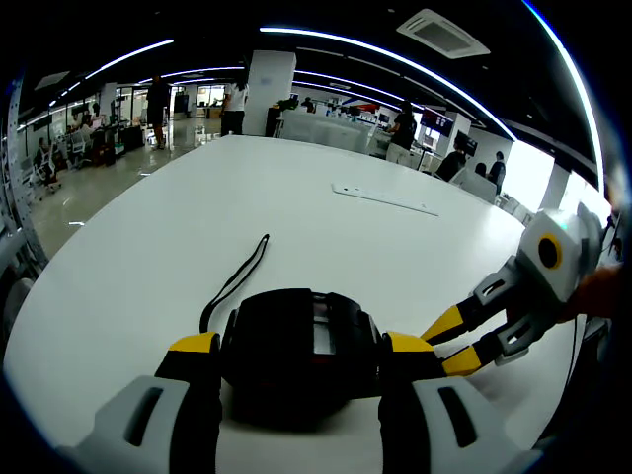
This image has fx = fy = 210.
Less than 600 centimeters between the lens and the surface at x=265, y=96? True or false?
true
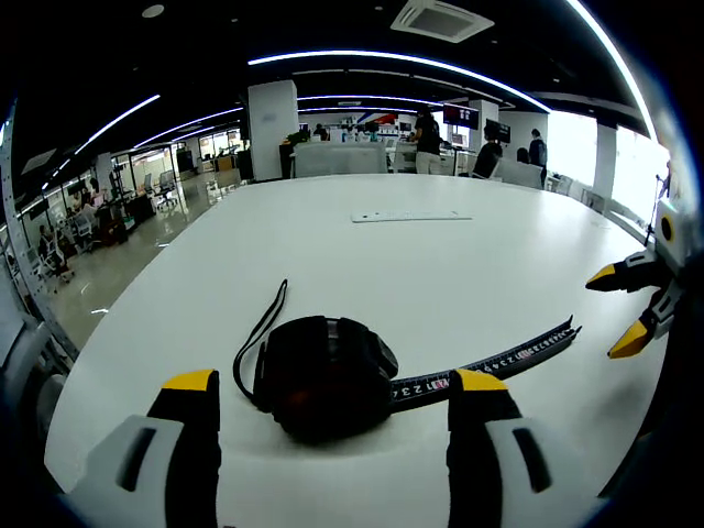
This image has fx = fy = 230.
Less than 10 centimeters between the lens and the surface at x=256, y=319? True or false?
false
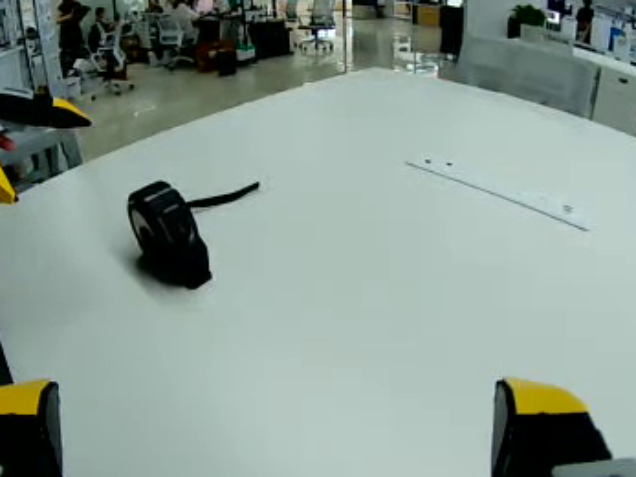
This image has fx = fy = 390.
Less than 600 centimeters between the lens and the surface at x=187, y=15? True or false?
true
